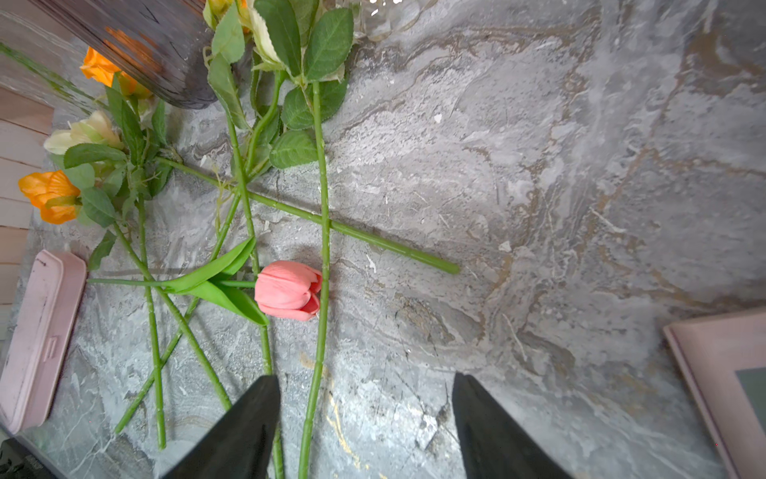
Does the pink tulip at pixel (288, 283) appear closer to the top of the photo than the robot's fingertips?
yes

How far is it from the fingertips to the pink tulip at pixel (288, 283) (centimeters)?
about 9.6cm

